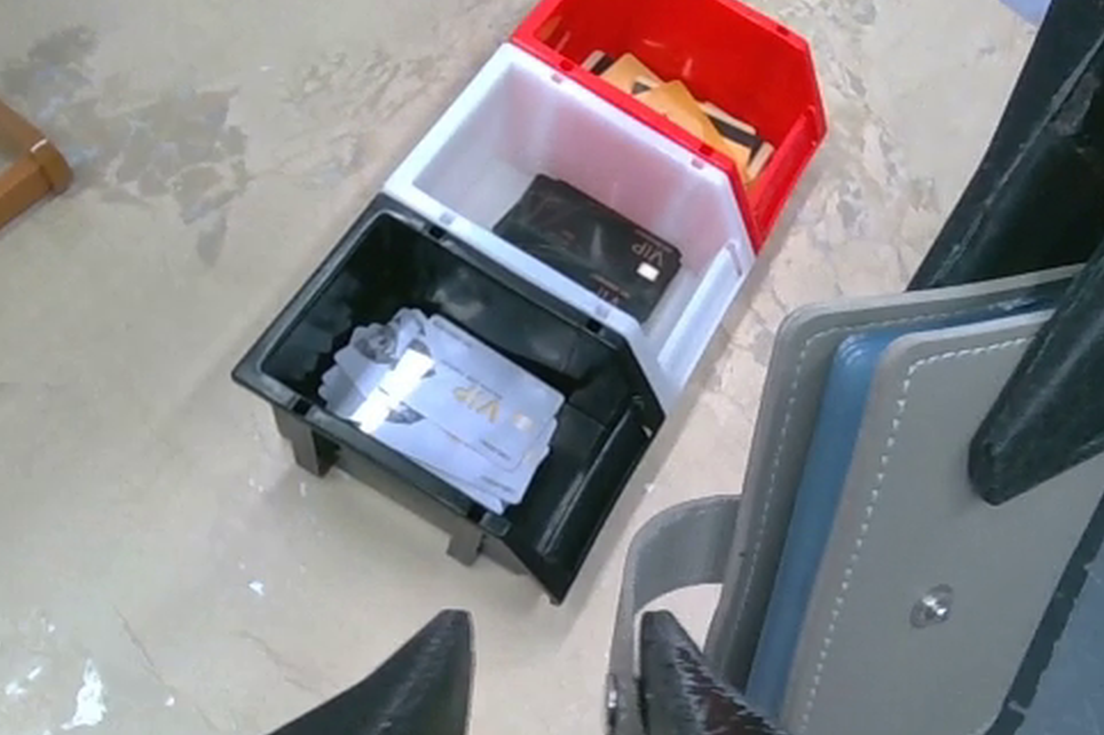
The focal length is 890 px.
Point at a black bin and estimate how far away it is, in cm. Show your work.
Location: (395, 262)
Opposite edges: (292, 300), (619, 494)
Apparent size = √((619 - 292)² + (494 - 300)²) = 380 px
True size ≈ 18.1 cm
Distance = focal length · true size / apparent size = 890 · 18.1 / 380 = 42.4 cm
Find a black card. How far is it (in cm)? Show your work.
Location: (557, 223)
Opposite edges: (518, 202), (664, 288)
Apparent size = √((664 - 518)² + (288 - 202)²) = 169 px
True size ≈ 9.9 cm
Distance = focal length · true size / apparent size = 890 · 9.9 / 169 = 52.1 cm
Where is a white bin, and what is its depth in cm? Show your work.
Location: (521, 120)
Opposite edges: (453, 106), (724, 313)
Apparent size = √((724 - 453)² + (313 - 106)²) = 341 px
True size ≈ 18.2 cm
Distance = focal length · true size / apparent size = 890 · 18.2 / 341 = 47.5 cm
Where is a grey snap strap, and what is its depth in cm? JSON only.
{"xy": [679, 552], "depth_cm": 15.4}
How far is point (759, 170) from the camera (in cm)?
58.0
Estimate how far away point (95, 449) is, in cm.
43.8
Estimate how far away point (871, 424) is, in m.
0.121
